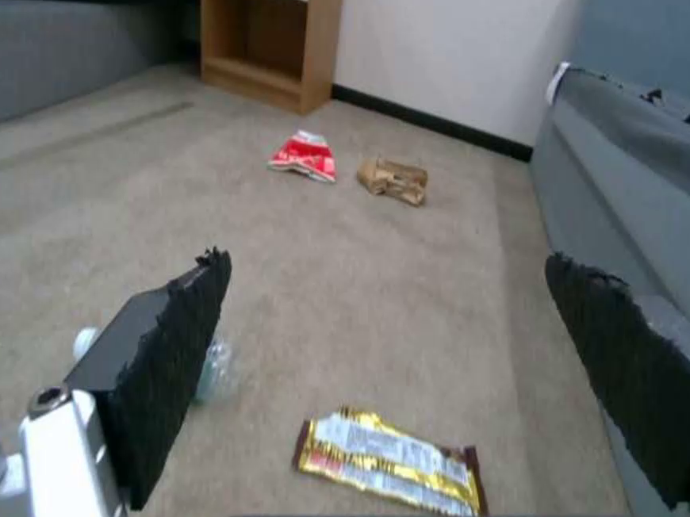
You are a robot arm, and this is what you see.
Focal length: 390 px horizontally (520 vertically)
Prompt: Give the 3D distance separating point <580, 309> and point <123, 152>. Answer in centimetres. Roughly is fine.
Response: 98

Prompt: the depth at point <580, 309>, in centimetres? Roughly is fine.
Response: 10

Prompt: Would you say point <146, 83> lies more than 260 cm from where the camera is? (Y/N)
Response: N

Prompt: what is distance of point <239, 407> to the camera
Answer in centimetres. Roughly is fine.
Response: 45

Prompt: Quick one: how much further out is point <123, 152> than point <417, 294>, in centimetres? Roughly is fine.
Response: 19

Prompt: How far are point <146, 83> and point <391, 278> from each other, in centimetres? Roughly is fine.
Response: 103

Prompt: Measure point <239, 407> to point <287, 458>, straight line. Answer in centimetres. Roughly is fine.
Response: 8

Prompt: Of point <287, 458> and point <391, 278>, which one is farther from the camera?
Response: point <391, 278>

